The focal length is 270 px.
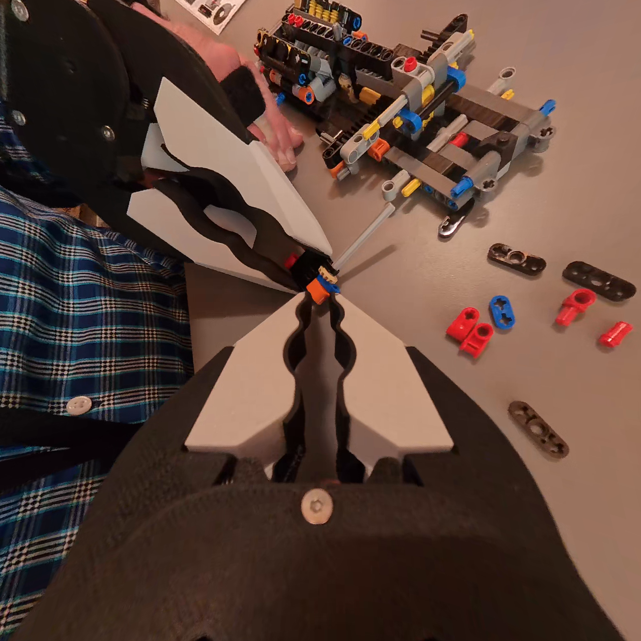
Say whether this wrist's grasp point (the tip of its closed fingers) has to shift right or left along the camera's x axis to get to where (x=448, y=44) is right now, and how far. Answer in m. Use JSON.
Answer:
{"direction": "right", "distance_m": 0.068}

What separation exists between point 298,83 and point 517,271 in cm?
17.2

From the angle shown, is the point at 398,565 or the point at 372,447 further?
the point at 372,447

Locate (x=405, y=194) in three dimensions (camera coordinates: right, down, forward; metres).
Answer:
(0.045, -0.068, 0.144)

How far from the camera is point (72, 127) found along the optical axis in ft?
0.40

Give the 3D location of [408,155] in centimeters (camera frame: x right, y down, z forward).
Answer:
(4.8, -9.0, 14.7)

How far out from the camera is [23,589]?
0.382 ft

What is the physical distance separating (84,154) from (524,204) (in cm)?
21.1

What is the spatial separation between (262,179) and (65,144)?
0.10 metres

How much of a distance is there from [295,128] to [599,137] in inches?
6.88

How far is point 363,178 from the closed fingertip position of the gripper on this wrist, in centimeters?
8.0

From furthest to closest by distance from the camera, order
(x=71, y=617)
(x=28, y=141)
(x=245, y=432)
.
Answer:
(x=28, y=141) → (x=245, y=432) → (x=71, y=617)

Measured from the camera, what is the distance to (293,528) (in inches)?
1.83

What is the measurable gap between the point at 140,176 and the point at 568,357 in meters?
0.22

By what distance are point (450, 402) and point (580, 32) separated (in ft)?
0.66

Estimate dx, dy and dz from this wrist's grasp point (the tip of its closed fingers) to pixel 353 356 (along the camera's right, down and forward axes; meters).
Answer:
(0.011, 0.027, -0.062)

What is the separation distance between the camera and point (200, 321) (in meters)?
0.20

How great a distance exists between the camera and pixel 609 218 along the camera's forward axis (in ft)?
0.38

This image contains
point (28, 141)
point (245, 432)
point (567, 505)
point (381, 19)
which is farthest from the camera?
point (381, 19)

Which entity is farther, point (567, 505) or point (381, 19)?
point (381, 19)

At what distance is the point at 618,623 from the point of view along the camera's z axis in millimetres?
91

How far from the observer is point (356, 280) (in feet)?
0.51

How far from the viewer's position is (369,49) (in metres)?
0.14

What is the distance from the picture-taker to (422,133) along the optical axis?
0.15 m

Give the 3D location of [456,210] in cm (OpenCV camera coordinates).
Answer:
(7.0, -5.6, 13.8)

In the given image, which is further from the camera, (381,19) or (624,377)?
(381,19)

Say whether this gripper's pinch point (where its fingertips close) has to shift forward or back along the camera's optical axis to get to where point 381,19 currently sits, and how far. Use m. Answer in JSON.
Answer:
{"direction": "forward", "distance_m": 0.036}
